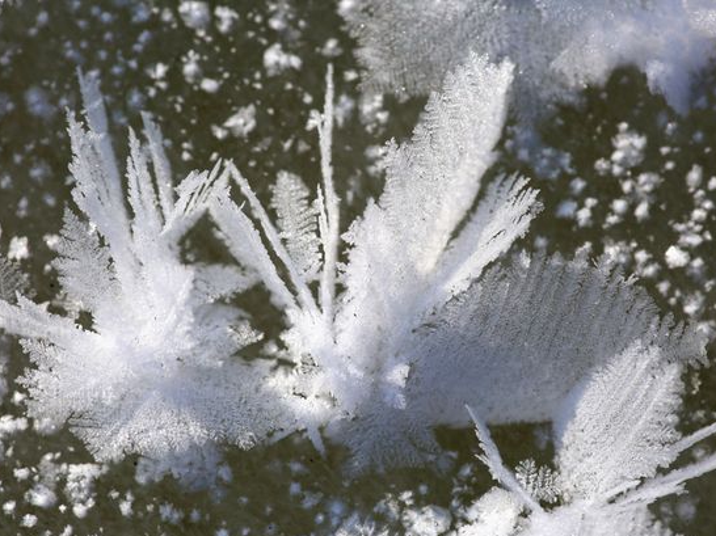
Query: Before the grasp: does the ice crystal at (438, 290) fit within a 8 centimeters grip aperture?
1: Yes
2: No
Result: 1
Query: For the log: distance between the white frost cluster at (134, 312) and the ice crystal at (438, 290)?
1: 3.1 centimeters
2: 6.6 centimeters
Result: 1
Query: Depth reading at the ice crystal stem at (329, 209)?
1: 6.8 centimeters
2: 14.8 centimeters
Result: 2
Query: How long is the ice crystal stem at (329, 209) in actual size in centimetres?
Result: 2.8 centimeters
